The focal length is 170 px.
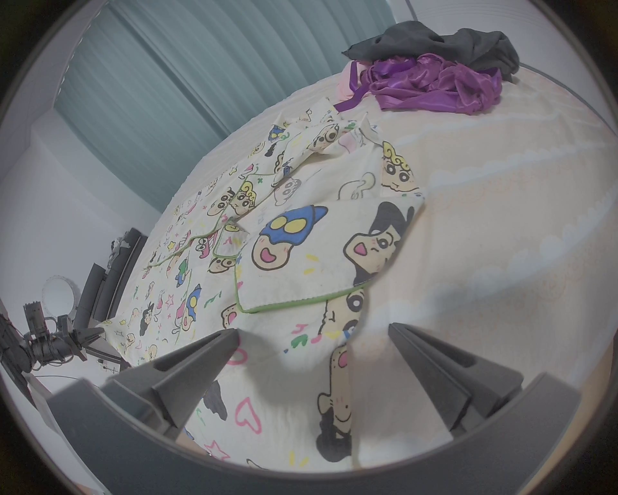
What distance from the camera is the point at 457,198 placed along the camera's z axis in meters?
0.09

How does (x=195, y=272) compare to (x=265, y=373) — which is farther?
(x=195, y=272)

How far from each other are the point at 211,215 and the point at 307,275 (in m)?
0.22

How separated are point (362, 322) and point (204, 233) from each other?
234 millimetres

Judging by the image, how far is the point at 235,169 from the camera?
1.019ft

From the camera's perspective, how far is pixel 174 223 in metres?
0.41

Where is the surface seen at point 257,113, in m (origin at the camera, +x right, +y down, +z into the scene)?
(-0.427, -1.137, 1.145)

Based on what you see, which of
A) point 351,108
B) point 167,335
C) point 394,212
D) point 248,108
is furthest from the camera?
point 248,108

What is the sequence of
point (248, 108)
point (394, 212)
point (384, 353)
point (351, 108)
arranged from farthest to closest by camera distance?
point (248, 108), point (351, 108), point (394, 212), point (384, 353)

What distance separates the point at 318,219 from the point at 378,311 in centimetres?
6.0

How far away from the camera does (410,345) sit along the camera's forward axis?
0.06m

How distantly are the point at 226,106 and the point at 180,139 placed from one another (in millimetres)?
603

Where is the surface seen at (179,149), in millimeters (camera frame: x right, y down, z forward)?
(-1322, -1012, 1284)

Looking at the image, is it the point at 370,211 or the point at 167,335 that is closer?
the point at 370,211

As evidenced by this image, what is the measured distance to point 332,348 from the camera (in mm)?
74

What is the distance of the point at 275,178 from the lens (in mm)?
194

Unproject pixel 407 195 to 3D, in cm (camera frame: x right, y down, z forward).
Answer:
(6.7, -3.5, 9.9)

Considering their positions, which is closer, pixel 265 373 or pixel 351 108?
pixel 265 373

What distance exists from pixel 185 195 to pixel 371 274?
78.3 cm

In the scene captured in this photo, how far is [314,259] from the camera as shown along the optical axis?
9.0 cm

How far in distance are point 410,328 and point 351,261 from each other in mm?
43

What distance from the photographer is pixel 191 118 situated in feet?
3.52

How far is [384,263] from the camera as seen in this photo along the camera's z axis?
8.8 centimetres
